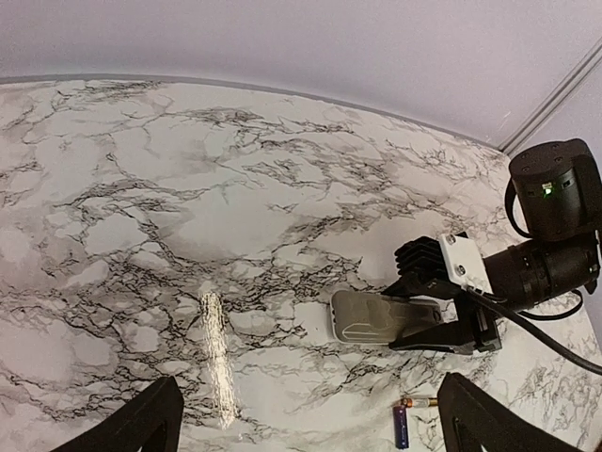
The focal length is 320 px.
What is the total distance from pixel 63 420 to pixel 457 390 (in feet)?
0.822

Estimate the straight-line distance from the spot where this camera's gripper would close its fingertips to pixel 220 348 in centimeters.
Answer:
16.3

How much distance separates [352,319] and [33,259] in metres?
0.286

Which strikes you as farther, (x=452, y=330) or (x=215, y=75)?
(x=215, y=75)

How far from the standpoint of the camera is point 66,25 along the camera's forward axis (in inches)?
10.91

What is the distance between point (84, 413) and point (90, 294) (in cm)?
9.6

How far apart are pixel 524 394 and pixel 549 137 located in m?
0.662

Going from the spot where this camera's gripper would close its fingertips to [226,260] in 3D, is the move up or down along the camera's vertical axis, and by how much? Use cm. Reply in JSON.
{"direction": "up", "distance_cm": 2.8}

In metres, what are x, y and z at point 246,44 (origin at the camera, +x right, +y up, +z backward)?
(-0.087, 0.272, -0.401)

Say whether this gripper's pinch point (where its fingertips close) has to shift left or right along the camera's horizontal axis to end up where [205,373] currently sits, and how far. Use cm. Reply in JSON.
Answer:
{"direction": "left", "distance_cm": 7.9}

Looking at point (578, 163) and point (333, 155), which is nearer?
point (578, 163)

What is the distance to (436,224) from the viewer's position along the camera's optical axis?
42.2cm

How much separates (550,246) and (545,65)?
595 millimetres

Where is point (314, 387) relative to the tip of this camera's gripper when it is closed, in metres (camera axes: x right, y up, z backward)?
(0.005, -0.077, -0.152)

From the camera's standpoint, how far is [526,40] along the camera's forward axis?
1.483 feet

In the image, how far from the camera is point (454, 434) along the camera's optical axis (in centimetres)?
7.8

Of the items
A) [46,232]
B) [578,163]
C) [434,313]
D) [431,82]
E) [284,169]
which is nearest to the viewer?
[578,163]

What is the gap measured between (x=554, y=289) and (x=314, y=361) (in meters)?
0.216

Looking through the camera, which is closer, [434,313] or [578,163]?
[578,163]

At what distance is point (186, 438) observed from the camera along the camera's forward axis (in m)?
0.188

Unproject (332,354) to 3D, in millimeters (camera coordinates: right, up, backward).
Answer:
(23, -108, -267)

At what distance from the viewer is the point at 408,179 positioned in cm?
45.2

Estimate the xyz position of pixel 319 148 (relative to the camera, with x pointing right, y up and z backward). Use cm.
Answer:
(1.6, 11.1, -41.0)

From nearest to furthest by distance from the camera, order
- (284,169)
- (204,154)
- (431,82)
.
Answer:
(204,154), (284,169), (431,82)

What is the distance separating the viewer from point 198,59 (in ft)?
1.311

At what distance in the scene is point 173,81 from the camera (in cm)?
39.0

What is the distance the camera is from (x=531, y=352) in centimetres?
36.8
